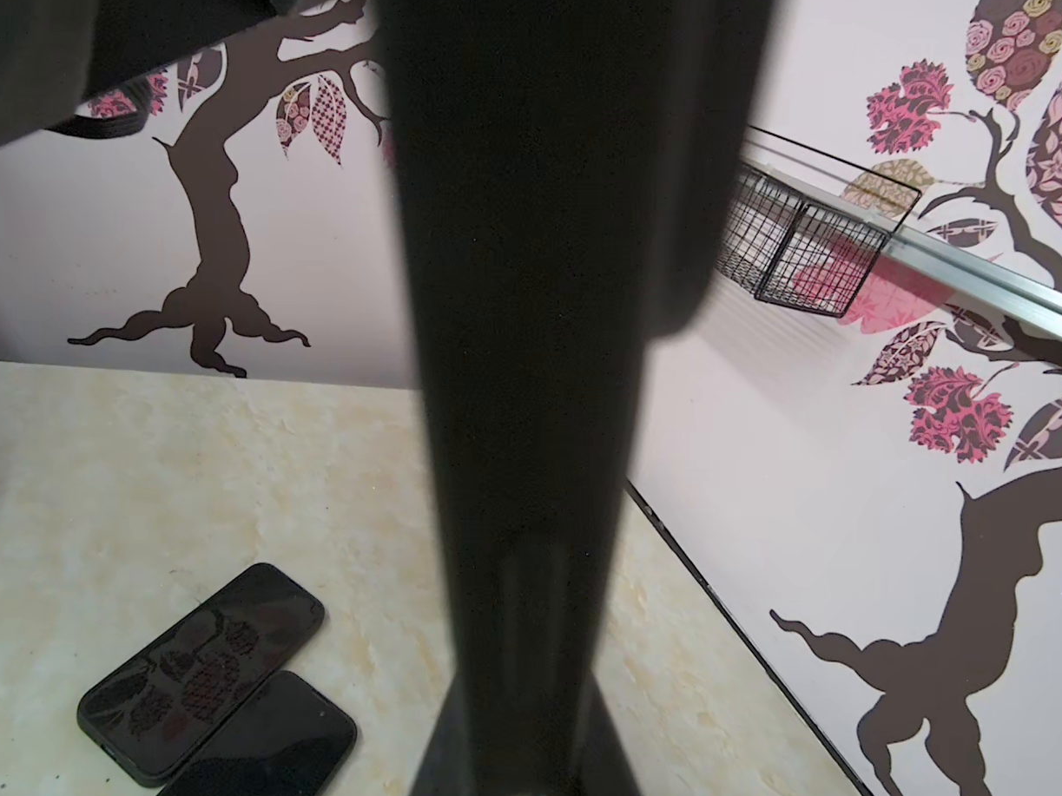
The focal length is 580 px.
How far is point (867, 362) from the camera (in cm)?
61.2
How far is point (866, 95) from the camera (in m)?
0.628
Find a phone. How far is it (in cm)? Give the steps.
Position in the image: (173, 693)
Endpoints: (165, 631), (239, 703)
Size in pixels = √((239 − 165)² + (703 − 631)²) = 103 px
Physical size ≈ 7.1 cm
Distance from the camera = focal length × physical size ÷ size in pixels = 580 × 7.1 ÷ 103 = 40.0 cm
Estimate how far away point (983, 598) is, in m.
0.516
